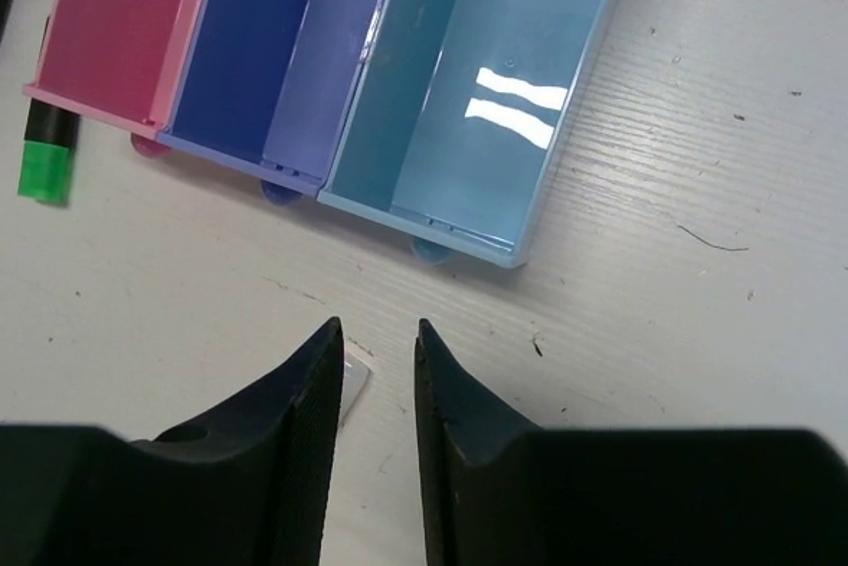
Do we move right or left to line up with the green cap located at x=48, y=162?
From what I can see, left.

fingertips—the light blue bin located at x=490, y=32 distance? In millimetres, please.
Looks like 169 millimetres.

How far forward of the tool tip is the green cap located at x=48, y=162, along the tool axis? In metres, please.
0.163 metres ahead.

